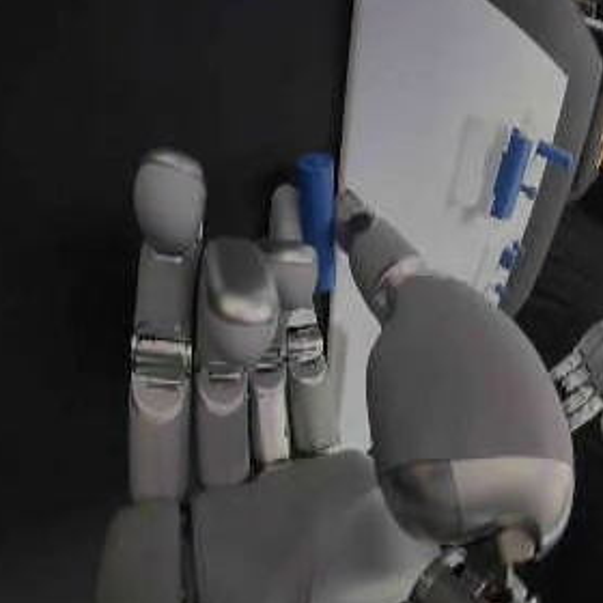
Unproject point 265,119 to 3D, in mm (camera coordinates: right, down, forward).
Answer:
(-15, -58, 108)

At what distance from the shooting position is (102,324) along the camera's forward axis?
11.0 cm

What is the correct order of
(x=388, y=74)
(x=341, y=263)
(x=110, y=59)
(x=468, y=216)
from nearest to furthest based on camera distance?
(x=110, y=59), (x=388, y=74), (x=341, y=263), (x=468, y=216)

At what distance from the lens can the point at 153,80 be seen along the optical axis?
8.0cm

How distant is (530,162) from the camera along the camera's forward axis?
0.857 ft

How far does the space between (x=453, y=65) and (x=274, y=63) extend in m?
0.120

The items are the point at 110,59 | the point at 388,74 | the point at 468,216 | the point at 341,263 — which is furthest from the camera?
the point at 468,216

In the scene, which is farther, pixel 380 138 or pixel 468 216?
pixel 468 216

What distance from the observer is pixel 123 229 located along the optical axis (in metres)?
0.099

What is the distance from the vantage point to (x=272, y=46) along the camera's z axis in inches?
3.70

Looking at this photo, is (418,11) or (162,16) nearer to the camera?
(162,16)

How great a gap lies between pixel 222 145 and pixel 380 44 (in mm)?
82

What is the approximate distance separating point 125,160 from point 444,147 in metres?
0.183

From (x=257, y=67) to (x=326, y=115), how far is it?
0.123 feet

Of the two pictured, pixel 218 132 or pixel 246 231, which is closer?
pixel 218 132

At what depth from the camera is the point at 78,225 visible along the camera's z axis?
89 mm

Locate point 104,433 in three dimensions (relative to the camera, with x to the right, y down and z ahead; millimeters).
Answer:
(-109, 58, 135)

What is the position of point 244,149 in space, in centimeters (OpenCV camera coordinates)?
(-2.4, -4.8, 11.0)

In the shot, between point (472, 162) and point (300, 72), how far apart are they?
0.540ft

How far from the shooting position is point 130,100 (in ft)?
0.261

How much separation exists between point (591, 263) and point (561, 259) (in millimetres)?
319

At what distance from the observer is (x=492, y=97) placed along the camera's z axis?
6.77 inches

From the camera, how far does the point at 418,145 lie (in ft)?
0.512
